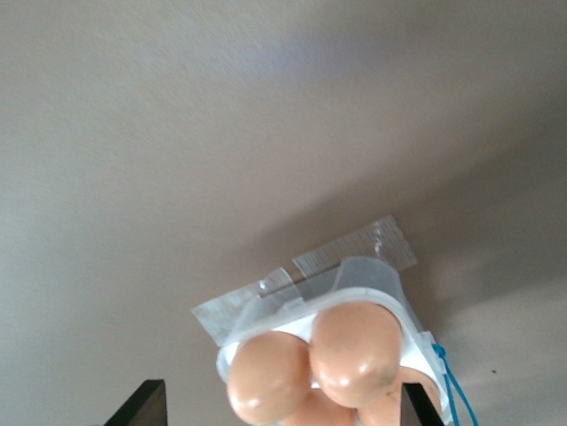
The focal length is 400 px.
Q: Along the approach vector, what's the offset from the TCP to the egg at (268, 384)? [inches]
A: 0.6 in
